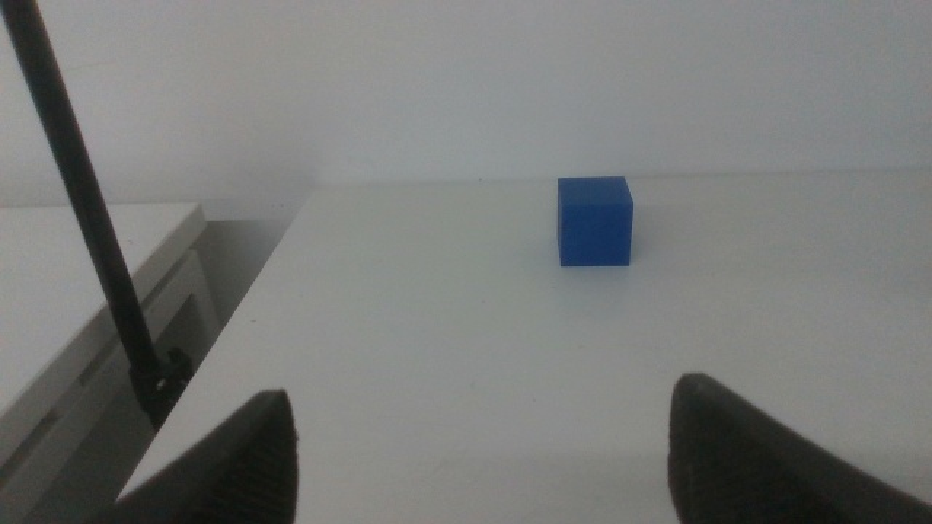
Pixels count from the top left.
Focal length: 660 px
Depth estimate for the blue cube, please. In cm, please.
45.5
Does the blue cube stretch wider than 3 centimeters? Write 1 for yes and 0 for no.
1
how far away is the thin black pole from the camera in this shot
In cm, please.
40.6
